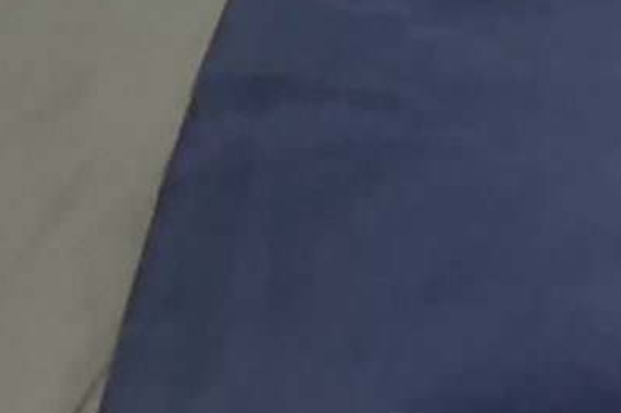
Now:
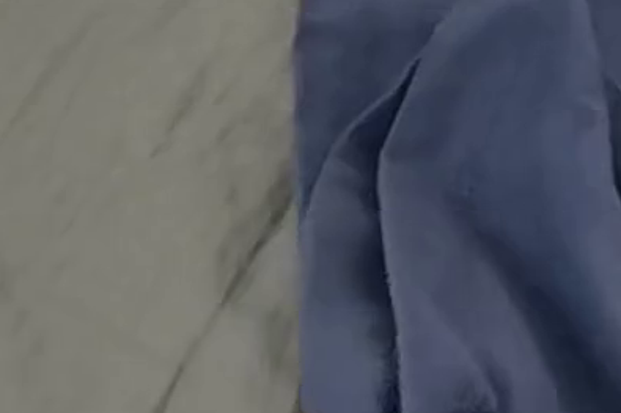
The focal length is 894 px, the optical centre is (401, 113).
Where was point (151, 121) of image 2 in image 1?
[27, 216]
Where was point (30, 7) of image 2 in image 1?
out of view
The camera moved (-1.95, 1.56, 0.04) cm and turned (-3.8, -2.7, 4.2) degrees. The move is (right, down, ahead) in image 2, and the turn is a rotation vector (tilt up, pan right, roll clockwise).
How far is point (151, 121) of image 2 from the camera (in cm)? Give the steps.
Same point in image 1: (27, 216)
Lens distortion: too large to triangulate
Estimated depth ~ 21.0 cm
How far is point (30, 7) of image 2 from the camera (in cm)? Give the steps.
Same point in image 1: out of view, so can't triangulate
Estimated depth ~ 22.5 cm
